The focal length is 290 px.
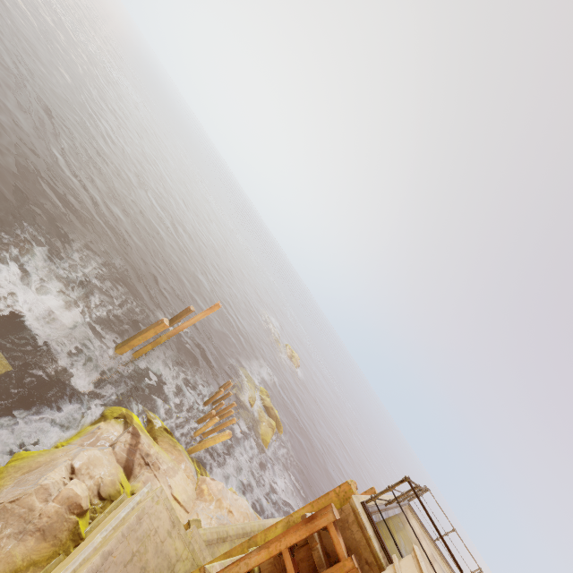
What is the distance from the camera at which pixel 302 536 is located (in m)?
4.90

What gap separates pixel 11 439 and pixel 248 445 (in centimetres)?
1522

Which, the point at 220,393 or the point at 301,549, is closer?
the point at 301,549

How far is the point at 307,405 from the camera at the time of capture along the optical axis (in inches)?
1767

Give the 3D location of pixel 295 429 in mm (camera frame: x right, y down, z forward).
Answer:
(980, 16448, 33000)

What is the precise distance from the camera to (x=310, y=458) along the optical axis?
31828 millimetres

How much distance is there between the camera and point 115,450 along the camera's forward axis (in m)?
9.40

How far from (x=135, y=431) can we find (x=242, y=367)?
58.7 feet

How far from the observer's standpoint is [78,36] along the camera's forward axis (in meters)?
51.8

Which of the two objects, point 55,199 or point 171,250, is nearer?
point 55,199

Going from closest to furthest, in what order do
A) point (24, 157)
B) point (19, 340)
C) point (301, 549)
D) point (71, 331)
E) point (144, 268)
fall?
point (301, 549) → point (19, 340) → point (71, 331) → point (24, 157) → point (144, 268)

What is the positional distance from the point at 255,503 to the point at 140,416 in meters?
10.4

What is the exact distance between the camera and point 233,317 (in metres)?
36.8

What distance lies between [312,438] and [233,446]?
68.5 feet

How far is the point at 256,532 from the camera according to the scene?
11172mm

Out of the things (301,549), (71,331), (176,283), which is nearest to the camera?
(301,549)

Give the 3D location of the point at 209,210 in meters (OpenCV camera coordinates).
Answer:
(-18.85, -18.63, 70.56)

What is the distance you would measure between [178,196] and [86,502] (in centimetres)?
4848

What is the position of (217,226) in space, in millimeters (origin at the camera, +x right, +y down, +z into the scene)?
(-16030, -13755, 66188)

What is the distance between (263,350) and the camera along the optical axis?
1596 inches

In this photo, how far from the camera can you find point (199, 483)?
12094 mm

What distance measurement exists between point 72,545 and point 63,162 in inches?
953

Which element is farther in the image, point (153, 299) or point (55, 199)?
point (153, 299)
